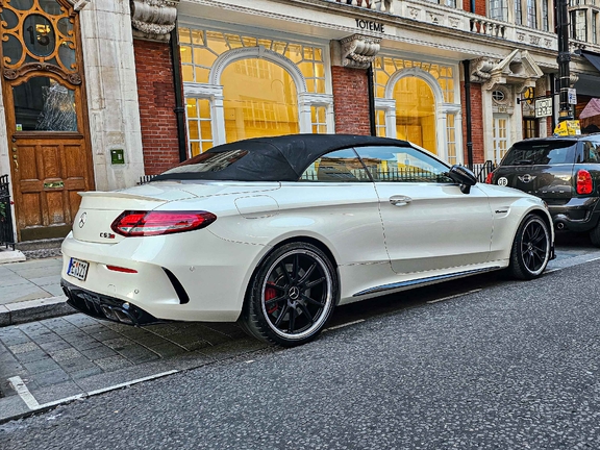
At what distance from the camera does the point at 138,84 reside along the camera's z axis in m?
10.7

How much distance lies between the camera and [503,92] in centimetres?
1832

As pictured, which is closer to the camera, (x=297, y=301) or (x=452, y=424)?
(x=452, y=424)

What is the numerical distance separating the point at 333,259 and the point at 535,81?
17.7 m

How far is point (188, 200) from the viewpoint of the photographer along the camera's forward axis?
365 centimetres

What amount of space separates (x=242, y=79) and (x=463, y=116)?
7.89 meters

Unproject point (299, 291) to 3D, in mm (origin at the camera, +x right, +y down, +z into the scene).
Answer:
(-3, 484, 4005)

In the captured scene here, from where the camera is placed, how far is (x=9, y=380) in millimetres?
3694

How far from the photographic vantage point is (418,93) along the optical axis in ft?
53.2

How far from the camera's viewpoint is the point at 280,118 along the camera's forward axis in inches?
517

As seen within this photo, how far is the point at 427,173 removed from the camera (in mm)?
5149

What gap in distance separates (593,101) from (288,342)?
2171 centimetres

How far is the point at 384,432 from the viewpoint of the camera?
2.59 metres

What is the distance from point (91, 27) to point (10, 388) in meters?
7.98

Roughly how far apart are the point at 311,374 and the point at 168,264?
1136 mm

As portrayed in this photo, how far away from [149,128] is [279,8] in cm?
379

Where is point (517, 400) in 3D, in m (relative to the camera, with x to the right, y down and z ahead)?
(1.15, 0.93, 2.86)

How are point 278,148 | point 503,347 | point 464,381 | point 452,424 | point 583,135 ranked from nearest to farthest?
1. point 452,424
2. point 464,381
3. point 503,347
4. point 278,148
5. point 583,135

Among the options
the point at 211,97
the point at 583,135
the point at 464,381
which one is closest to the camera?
the point at 464,381

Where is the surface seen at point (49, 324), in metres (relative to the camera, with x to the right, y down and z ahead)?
(-2.34, 0.93, 5.16)

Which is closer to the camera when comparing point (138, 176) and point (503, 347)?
point (503, 347)

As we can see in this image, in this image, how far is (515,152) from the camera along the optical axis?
847 centimetres

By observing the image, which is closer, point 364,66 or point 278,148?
point 278,148
